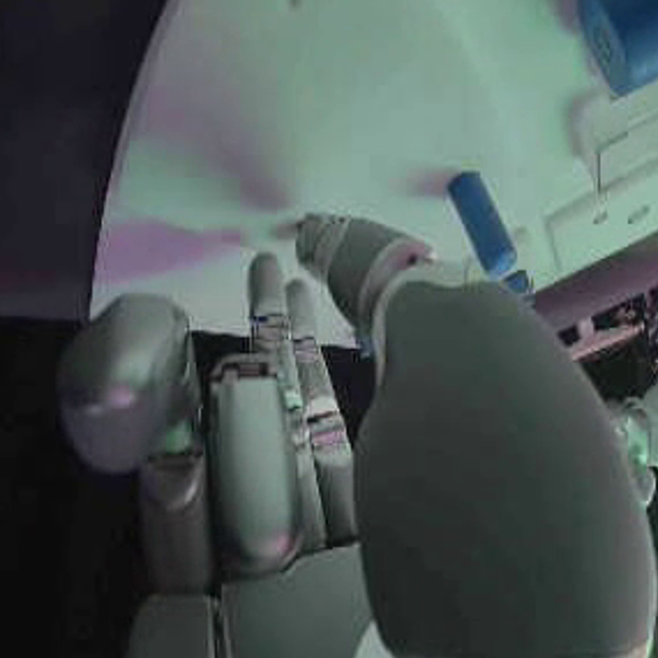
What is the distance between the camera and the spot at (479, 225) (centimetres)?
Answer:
Around 11.5 cm
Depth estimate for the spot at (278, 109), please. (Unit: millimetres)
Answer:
Around 95 mm
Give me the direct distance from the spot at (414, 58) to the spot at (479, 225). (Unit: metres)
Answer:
Around 0.058 m
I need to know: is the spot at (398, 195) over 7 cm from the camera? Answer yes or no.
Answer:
Yes
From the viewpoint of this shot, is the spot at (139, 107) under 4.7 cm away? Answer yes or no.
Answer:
No
